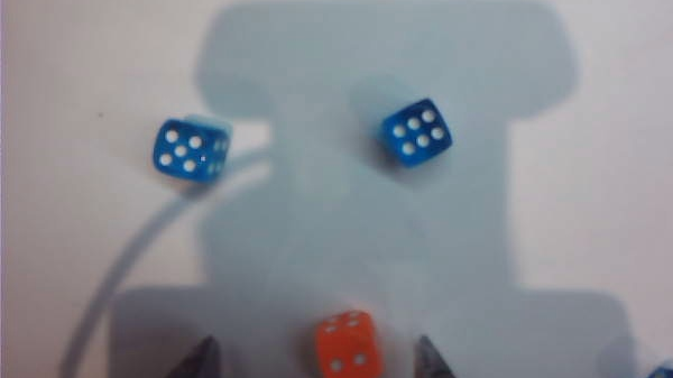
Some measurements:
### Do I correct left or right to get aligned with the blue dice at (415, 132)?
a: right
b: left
a

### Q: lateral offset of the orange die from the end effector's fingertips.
right by 0.2 inches

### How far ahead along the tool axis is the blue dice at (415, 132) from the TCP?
1.1 inches

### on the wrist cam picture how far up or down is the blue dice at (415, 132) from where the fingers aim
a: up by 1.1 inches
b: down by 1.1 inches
a

